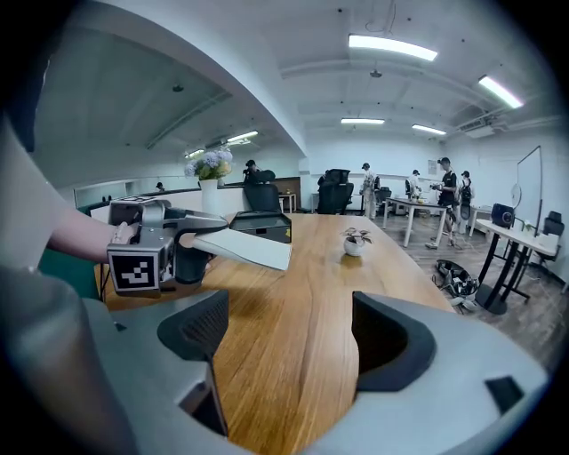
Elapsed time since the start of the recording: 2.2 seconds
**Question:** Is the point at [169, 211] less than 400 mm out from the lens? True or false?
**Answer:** true

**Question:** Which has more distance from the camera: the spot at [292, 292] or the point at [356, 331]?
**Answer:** spot at [292, 292]

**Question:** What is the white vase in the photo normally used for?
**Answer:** A vase is normally used for holding and displaying flowers.

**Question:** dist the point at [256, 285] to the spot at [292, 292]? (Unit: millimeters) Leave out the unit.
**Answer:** 75

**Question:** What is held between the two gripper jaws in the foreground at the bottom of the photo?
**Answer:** Nothing; the jaws are open.

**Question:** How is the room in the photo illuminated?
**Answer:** The room is brightly lit by long white light fixtures on the ceiling.

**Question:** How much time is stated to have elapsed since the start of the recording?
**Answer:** The stated elapsed time is 2.2 seconds.

